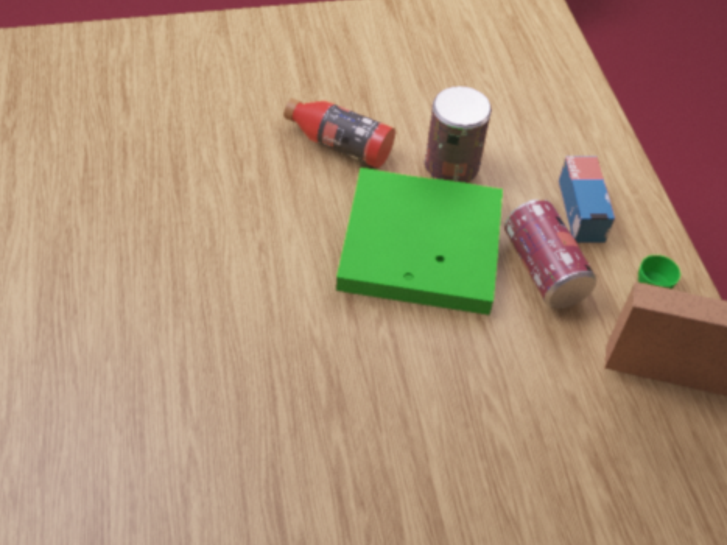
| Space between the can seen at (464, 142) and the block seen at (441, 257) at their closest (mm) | 17 |
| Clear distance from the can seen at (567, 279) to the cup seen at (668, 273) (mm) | 58 |
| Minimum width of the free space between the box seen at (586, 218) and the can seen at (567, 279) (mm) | 21 |
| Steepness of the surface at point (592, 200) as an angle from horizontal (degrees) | 0 |
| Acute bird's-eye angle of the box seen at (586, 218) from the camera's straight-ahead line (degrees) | 6 |
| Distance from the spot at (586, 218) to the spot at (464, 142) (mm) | 175 |
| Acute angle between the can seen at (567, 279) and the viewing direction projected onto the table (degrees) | 22 |
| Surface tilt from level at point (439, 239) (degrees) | 0 |
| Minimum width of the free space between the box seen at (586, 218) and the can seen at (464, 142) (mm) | 104 |
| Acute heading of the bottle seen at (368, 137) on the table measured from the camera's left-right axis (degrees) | 28 |
